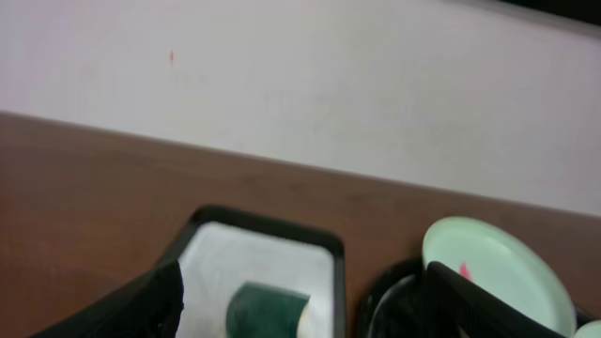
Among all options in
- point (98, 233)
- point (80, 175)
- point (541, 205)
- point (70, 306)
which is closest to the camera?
point (70, 306)

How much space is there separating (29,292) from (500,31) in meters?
0.754

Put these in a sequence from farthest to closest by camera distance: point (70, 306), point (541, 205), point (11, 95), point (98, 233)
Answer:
point (541, 205) > point (11, 95) > point (98, 233) > point (70, 306)

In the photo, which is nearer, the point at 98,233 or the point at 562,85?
the point at 98,233

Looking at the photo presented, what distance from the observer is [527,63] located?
0.580 metres

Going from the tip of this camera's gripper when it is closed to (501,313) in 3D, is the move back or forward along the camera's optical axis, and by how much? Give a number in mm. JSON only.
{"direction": "back", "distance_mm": 32}

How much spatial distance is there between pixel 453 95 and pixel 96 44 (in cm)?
65.0

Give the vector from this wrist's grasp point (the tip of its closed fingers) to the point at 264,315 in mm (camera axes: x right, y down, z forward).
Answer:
(-34, 97, 176)

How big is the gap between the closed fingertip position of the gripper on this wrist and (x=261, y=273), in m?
0.268

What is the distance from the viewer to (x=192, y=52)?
522 mm

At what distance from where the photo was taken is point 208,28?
1.659 ft

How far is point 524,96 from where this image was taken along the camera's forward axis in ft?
2.001

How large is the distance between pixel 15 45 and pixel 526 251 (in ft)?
2.837

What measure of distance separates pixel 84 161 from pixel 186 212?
211mm

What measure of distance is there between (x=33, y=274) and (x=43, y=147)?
0.293 m

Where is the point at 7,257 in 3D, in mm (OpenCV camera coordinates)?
(-301, 90, 307)

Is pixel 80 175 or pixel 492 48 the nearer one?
pixel 80 175

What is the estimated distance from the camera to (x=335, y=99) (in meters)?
0.576

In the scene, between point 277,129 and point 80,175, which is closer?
point 80,175

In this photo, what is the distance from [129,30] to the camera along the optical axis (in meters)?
0.501

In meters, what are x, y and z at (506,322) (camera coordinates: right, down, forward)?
(0.040, 0.030, 0.060)

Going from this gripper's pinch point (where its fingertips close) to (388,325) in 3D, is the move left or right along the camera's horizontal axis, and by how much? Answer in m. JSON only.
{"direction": "right", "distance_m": 0.091}

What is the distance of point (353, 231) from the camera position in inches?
18.32

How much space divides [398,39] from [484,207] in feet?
1.263

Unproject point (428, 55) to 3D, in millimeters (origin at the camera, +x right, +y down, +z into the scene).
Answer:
(227, -206, 549)

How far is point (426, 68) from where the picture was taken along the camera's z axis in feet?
1.839

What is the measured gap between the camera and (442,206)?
59.9cm
